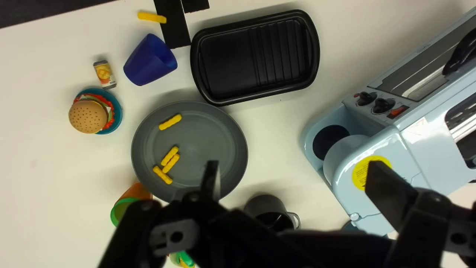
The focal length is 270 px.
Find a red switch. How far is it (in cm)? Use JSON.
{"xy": [397, 111], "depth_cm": 43.2}
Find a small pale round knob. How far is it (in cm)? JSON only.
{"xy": [355, 216], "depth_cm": 46.8}
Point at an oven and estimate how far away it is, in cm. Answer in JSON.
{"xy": [428, 141], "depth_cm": 43.3}
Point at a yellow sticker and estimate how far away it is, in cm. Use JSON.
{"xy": [359, 175], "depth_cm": 44.0}
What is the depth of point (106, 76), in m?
0.535
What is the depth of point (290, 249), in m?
0.077
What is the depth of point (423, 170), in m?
0.448
